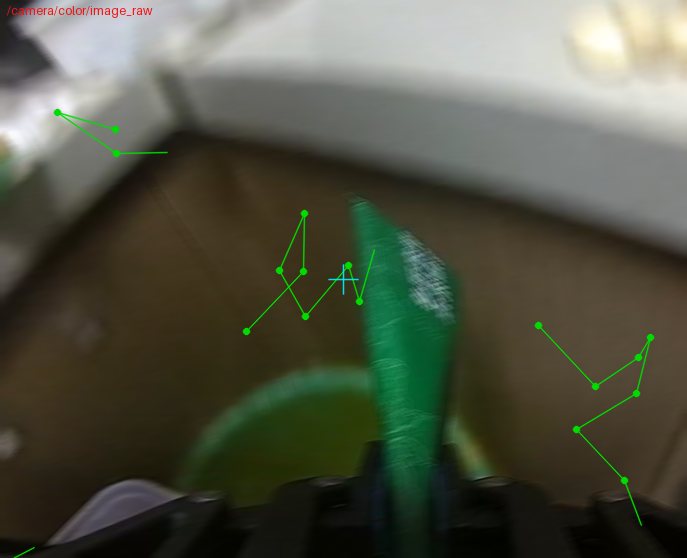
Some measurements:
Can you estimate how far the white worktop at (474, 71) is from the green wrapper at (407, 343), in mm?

131

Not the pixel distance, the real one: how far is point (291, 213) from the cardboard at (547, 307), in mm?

214

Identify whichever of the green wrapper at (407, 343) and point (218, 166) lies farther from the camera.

point (218, 166)

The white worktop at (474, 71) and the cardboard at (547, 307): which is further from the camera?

cardboard

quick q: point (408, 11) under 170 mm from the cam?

Nope.

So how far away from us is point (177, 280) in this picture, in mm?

473

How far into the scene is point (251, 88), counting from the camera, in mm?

310

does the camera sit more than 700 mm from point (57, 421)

Nope.

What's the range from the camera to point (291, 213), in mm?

437

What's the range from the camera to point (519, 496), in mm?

86

